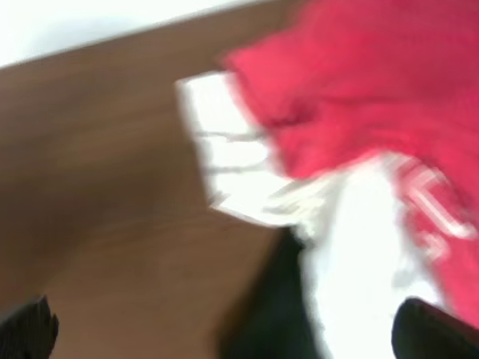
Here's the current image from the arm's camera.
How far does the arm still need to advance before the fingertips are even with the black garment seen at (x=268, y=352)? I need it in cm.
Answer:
11.4 centimetres from the fingertips.
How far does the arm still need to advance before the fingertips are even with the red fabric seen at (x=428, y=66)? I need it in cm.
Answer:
24.1 centimetres from the fingertips.
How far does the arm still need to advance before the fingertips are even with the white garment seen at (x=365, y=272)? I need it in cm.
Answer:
13.9 centimetres from the fingertips.
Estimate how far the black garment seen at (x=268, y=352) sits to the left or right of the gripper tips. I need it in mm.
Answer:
31 millimetres to the right, more or less.
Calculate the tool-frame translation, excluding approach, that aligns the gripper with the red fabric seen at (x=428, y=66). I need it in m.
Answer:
The in-plane displacement from the gripper axis to the red fabric seen at (x=428, y=66) amounts to 0.165 metres to the right and 0.030 metres up.
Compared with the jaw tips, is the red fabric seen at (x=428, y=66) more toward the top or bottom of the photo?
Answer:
The red fabric seen at (x=428, y=66) is closer to the top edge than the jaw tips.
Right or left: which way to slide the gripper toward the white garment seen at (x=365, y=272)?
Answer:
Pretty sure it's right.
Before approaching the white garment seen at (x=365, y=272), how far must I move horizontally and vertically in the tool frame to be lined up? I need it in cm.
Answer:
Shift 9.9 centimetres to the right and 9.6 centimetres down.
